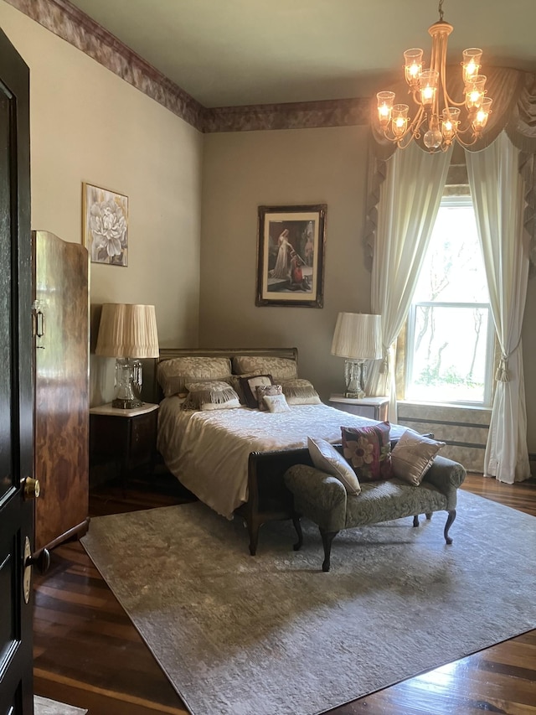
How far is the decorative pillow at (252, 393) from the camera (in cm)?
499.6
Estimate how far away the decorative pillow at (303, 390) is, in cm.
511.7
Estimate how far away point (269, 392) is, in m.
4.910
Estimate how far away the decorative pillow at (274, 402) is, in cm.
477.0
